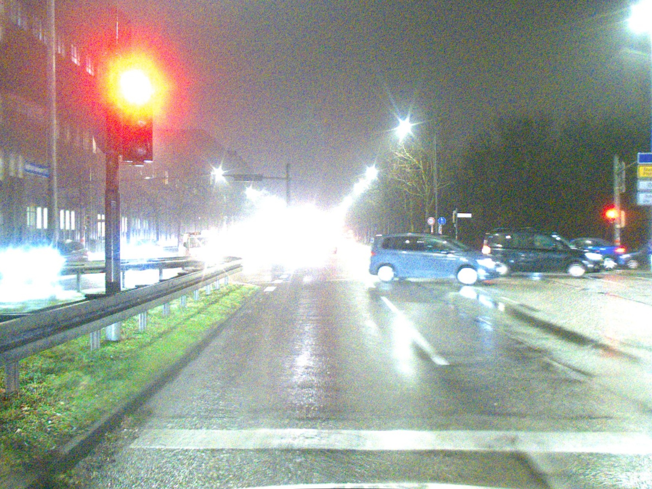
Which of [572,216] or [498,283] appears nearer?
[498,283]

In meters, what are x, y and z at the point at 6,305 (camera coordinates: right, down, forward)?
(-6.00, 1.10, 12.56)

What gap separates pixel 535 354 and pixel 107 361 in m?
5.44

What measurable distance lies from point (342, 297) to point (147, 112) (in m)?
9.10

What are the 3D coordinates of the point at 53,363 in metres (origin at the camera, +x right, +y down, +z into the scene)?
(-2.79, 1.17, 6.86)

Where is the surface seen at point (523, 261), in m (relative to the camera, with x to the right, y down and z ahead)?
(7.46, 0.59, 24.68)

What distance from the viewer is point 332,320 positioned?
41.7 ft

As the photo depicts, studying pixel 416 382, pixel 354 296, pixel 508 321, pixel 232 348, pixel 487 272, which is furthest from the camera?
pixel 487 272

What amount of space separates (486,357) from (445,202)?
146 ft

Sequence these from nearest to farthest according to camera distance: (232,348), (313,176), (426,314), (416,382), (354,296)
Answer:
(416,382), (232,348), (426,314), (354,296), (313,176)

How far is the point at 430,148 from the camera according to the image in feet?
193

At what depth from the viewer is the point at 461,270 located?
2096cm

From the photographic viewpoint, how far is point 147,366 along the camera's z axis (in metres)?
6.99

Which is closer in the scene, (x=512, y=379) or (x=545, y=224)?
(x=512, y=379)

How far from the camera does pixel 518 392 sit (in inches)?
268

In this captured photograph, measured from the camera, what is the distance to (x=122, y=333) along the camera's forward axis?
28.6 ft

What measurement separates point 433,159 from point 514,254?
32482 mm

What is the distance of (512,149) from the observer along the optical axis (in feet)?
227

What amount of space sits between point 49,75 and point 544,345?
10366 millimetres

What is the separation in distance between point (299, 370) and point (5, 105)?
49435 mm

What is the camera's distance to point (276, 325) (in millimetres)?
11959

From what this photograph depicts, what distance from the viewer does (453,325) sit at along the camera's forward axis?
11822mm

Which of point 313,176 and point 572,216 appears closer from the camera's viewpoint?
point 313,176
